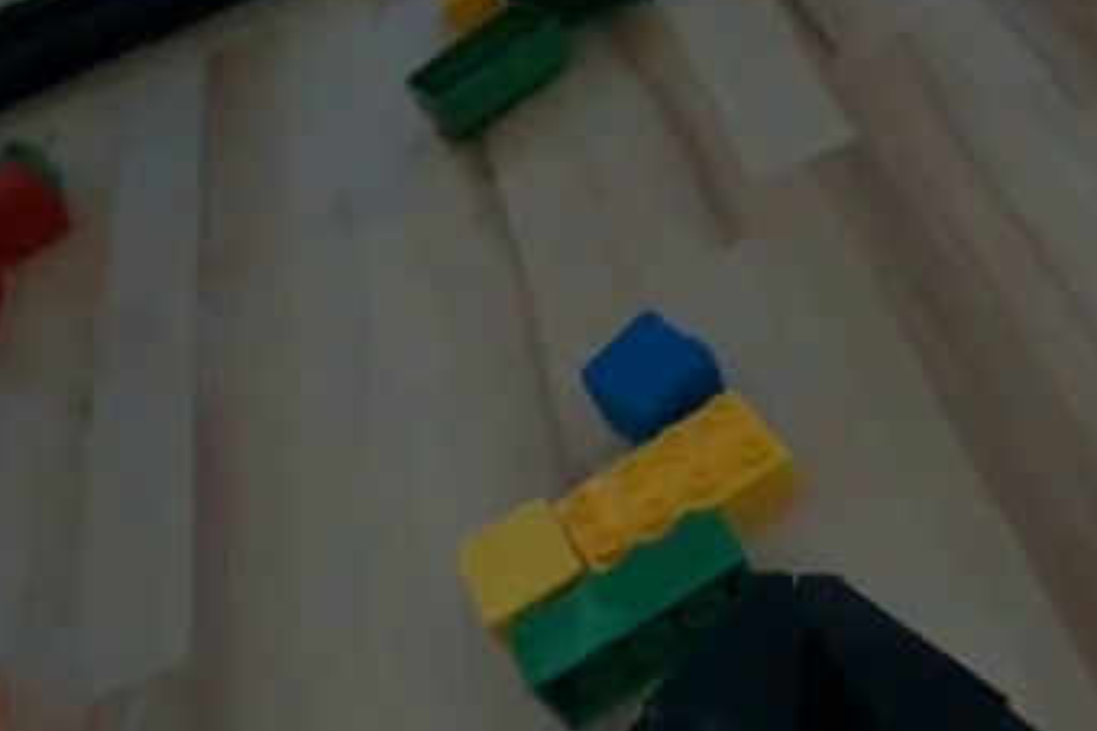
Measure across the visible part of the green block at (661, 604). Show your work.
Physical size ≈ 6.3 cm
Opposite edges: (528, 684), (742, 557)
Size in pixels = √((742 - 528)² + (684 - 557)²) = 249 px
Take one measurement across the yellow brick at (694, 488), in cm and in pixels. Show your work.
Physical size ≈ 6.1 cm
Opposite edges: (588, 558), (772, 438)
Size in pixels = √((772 - 588)² + (558 - 438)²) = 220 px
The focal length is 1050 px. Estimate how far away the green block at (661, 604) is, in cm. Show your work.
Distance from the camera = focal length × physical size / size in pixels = 1050 × 6.3 / 249 = 26.6 cm
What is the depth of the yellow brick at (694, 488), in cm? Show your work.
Distance from the camera = focal length × physical size / size in pixels = 1050 × 6.1 / 220 = 29.1 cm
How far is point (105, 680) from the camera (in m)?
0.340
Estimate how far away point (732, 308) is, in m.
0.357
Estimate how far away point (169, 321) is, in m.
0.438
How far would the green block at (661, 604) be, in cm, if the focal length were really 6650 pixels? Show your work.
Distance from the camera = focal length × physical size / size in pixels = 6650 × 6.3 / 249 = 168.3 cm
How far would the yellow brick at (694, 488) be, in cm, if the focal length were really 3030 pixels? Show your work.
Distance from the camera = focal length × physical size / size in pixels = 3030 × 6.1 / 220 = 84.0 cm
